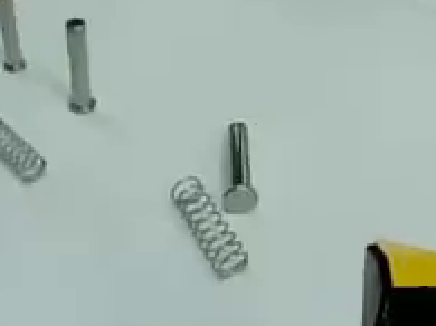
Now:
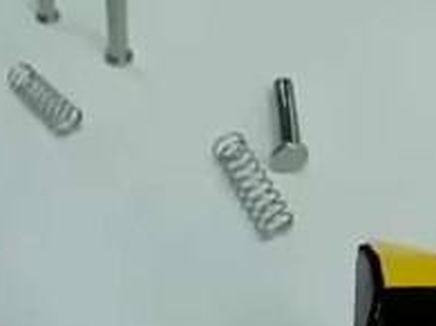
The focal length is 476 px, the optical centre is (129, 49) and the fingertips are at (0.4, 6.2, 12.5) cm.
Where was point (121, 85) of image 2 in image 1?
[84, 133]
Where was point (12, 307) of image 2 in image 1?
out of view
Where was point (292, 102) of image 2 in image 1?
[245, 146]
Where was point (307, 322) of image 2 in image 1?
out of view
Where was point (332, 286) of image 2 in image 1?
[288, 321]
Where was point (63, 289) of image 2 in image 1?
out of view
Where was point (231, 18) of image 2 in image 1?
[192, 63]
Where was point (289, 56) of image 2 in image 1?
[247, 99]
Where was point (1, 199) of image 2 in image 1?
out of view
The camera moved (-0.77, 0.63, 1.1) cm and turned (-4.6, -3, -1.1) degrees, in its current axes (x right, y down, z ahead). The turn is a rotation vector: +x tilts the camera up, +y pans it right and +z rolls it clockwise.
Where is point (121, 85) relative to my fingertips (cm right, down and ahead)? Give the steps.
Match in image 1: (84, 133)
Lens distortion: small
Corrected for the turn = (84, 133) rotated by (4.6, 3, 1.1) degrees = (108, 93)
Disparity in x = 108 − 121 = -13 px
Pixels from centre = 108 − 129 = -21 px
Depth = (focal length × move right − pixels from centre × move ahead) ÷ disparity = (476 × (-0.77) − (-21) × 1.1) ÷ (-13) = (-366.52 − (-23.1)) ÷ (-13) = -343.42 ÷ (-13) = 26.4 cm
Right of the camera = (x − centre x) × depth ÷ focal length = (121 − 129) × 26.4 ÷ 476 = -0.4 cm
Down from the camera = (y − centre y) × depth ÷ focal length = (85 − 49) × 26.4 ÷ 476 = 2.0 cm
Offset = (right, down, depth) − fingertips = (-0.4, 2.0, 26.4) − (0.4, 6.2, 12.5) = (-0.8, -4.2, 13.9) cm
Between the fingers? no
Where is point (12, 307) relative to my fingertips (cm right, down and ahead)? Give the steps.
Match in image 1: out of view, so can't triangulate
Depth ≈ 15.5 cm
Right of the camera ≈ -4.4 cm
Down from the camera ≈ 9.6 cm
Offset = (right, down, depth) − fingertips = (-4.4, 9.6, 15.5) − (0.4, 6.2, 12.5) = (-4.8, 3.4, 3.0) cm
Between the fingers? no
